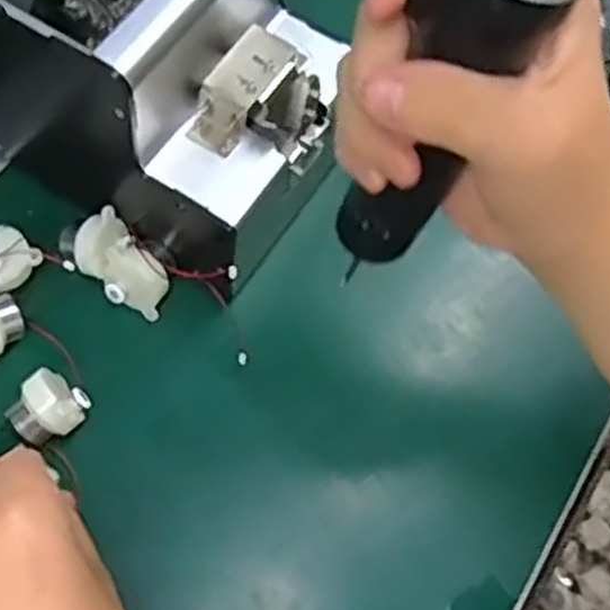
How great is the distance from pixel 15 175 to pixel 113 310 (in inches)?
3.94

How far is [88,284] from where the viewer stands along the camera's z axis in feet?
1.488

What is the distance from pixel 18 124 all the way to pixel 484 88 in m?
0.296

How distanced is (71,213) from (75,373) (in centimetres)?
9.5

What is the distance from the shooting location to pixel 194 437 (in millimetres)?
468

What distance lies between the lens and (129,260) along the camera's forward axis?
1.430 ft

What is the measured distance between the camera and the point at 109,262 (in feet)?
1.448

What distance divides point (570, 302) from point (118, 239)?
0.223 metres

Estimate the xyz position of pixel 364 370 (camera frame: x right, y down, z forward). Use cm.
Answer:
(3.7, 4.2, 58.0)

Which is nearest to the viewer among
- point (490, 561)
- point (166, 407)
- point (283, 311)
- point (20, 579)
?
point (20, 579)

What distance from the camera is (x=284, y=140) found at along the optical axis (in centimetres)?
42.1

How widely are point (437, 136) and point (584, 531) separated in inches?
31.43

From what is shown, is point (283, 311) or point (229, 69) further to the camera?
point (283, 311)

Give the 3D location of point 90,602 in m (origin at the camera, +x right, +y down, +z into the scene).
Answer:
(-0.078, 0.108, 0.321)

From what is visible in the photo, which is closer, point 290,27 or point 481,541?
point 290,27

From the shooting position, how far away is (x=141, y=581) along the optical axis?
437 mm

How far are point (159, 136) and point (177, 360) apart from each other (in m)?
0.117

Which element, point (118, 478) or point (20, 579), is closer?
point (20, 579)

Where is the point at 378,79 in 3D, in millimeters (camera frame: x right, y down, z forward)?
(22, -70, 272)

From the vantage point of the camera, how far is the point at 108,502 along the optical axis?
428mm

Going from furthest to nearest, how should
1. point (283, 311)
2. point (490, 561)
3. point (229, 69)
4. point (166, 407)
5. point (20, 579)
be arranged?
point (490, 561) → point (283, 311) → point (166, 407) → point (229, 69) → point (20, 579)

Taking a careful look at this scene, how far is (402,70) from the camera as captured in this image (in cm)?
26.8

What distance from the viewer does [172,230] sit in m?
0.455
